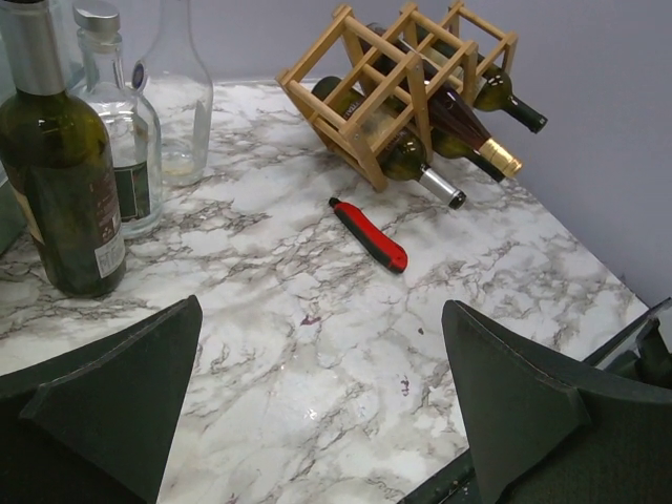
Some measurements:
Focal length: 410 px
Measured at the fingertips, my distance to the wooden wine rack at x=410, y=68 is 15.8 inches.
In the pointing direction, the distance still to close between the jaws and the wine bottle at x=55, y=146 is 6.5 inches.
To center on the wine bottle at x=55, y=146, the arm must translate left.
